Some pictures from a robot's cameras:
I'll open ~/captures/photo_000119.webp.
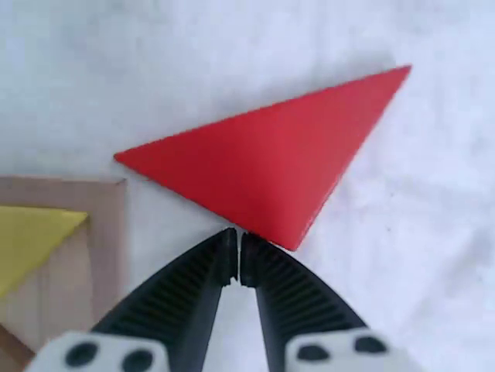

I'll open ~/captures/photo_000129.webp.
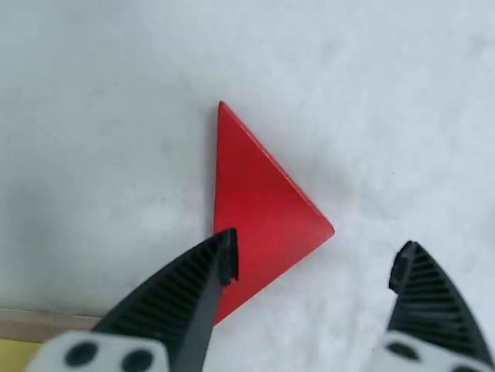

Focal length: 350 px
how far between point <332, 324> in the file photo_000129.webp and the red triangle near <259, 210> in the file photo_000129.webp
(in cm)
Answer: 6.8
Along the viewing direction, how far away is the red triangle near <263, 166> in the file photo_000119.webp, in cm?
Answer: 12.0
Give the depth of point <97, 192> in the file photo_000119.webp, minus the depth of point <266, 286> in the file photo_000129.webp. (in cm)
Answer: -2.5
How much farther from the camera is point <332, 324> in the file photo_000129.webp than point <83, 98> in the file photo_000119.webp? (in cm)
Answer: 4.1
